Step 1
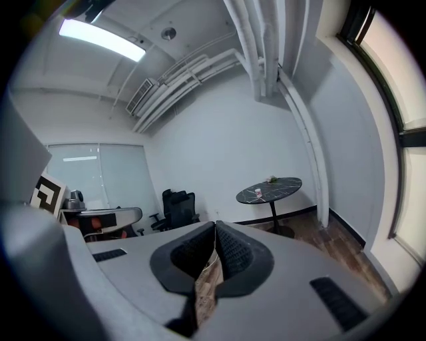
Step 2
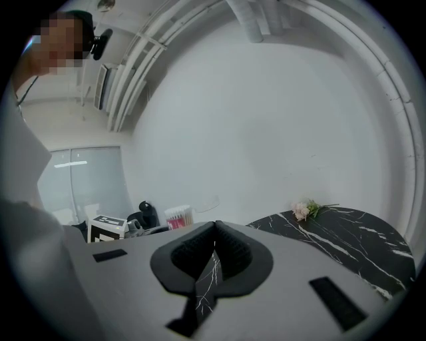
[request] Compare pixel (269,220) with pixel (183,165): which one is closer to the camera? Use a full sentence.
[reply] Of the two, pixel (269,220) and pixel (183,165), the one nearest the camera is pixel (269,220).
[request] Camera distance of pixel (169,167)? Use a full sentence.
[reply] Seen from the camera, pixel (169,167) lies at a depth of 114 centimetres.
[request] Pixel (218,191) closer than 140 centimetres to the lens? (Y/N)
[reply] Y.
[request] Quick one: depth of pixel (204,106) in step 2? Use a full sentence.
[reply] Judging by eye, pixel (204,106) in step 2 is 79 centimetres from the camera.
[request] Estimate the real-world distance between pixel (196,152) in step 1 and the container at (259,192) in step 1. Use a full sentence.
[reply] The vector from pixel (196,152) in step 1 to the container at (259,192) in step 1 has a length of 144 centimetres.
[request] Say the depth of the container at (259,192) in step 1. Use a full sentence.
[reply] Along the camera's viewing axis, the container at (259,192) in step 1 is 101 centimetres out.
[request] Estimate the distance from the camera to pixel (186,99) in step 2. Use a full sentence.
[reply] Judging by eye, pixel (186,99) in step 2 is 89 centimetres from the camera.
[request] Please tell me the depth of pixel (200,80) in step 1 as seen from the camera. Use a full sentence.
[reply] The z-distance from the camera to pixel (200,80) in step 1 is 148 centimetres.
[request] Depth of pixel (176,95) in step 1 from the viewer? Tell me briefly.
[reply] The camera depth at pixel (176,95) in step 1 is 164 centimetres.
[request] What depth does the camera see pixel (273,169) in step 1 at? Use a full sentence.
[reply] The distance between the lens and pixel (273,169) in step 1 is 149 centimetres.
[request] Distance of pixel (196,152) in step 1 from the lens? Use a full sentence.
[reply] The range from the camera to pixel (196,152) in step 1 is 201 centimetres.
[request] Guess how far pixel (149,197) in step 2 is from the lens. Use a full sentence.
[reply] Pixel (149,197) in step 2 appears at a camera distance of 161 centimetres.
